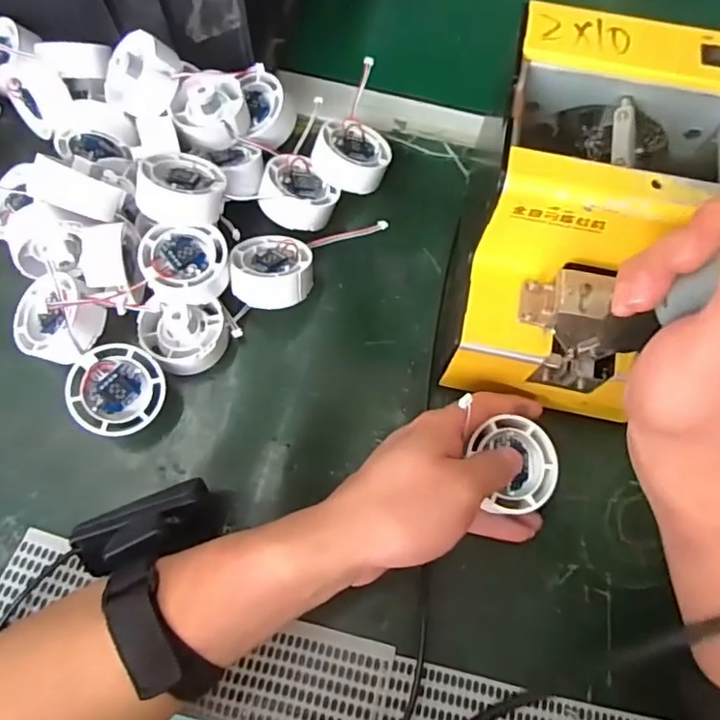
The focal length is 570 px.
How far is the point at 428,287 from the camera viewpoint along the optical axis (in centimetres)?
40.4

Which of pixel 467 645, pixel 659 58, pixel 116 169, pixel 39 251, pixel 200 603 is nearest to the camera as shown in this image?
pixel 200 603

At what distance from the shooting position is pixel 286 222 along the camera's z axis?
39.1 centimetres

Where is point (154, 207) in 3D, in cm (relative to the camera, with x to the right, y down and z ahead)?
(-13.1, -9.8, 35.8)

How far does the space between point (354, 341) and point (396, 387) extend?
0.138ft

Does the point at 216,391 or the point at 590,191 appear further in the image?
the point at 216,391

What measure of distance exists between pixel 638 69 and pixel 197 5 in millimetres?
291

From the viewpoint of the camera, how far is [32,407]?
1.199 ft

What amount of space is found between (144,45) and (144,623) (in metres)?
0.361

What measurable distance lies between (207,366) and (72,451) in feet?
0.319

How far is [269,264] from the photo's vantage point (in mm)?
370

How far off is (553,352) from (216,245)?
215 millimetres

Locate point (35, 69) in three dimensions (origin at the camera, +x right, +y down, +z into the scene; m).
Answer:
(-0.236, -0.212, 0.403)

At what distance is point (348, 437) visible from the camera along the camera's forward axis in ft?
1.175

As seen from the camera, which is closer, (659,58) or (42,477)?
(659,58)

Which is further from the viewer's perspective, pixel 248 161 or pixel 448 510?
pixel 248 161

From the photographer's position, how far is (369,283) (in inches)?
15.74

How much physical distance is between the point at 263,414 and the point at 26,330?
0.159 m

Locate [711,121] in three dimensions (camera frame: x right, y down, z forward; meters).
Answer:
(0.190, -0.129, 0.304)

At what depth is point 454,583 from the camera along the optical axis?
1.096 feet

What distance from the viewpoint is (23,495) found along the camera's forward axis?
0.344m

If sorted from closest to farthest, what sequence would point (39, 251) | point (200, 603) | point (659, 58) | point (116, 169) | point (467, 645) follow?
point (200, 603), point (659, 58), point (467, 645), point (39, 251), point (116, 169)

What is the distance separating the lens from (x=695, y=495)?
0.224 m
